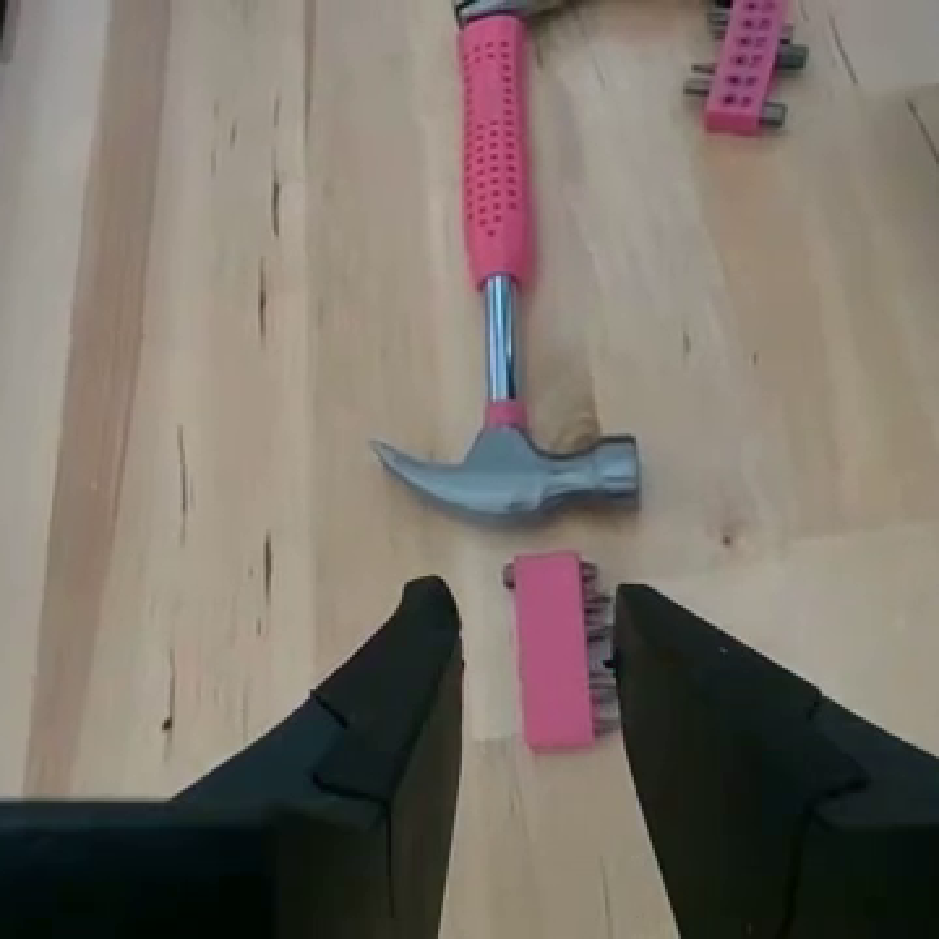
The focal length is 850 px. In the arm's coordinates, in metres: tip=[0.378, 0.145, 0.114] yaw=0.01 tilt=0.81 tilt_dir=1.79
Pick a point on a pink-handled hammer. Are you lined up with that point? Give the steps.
Pink-handled hammer: pixel (512, 481)
Spot straight below the gripper: (616, 743)
Offset right in the image ≈ -0.021 m
Offset up in the image ≈ 0.065 m
Image right, in the arm's axes = (cos(yaw), sin(yaw)) = (cos(0.01), sin(0.01)) = (1.000, 0.010)
Image up, in the arm's axes = (-sin(yaw), cos(yaw)) = (-0.010, 1.000)
Move = offset right × image right + offset up × image up = -0.021 × (1.000, 0.010) + 0.065 × (-0.010, 1.000) = (-0.022, 0.065) m
Goal = tip + move = (0.378, 0.145) + (-0.022, 0.065) = (0.356, 0.210) m
Distance to move = √((-0.022)² + 0.065²) = 0.069 m
Lined up (within 0.02 m)? 0.069 ≥ 0.02, so no
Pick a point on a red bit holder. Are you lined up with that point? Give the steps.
Red bit holder: pixel (757, 50)
Spot straight below the gripper: (616, 743)
Offset right in the image ≈ 0.062 m
Offset up in the image ≈ 0.208 m
Image right, in the arm's axes = (cos(yaw), sin(yaw)) = (cos(0.01), sin(0.01)) = (1.000, 0.010)
Image up, in the arm's axes = (-sin(yaw), cos(yaw)) = (-0.010, 1.000)
Move = offset right × image right + offset up × image up = 0.062 × (1.000, 0.010) + 0.208 × (-0.010, 1.000) = (0.060, 0.209) m
Goal = tip + move = (0.378, 0.145) + (0.060, 0.209) = (0.438, 0.354) m
Distance to move = √(0.060² + 0.209²) = 0.217 m
Lined up (within 0.02 m)? 0.217 ≥ 0.02, so no
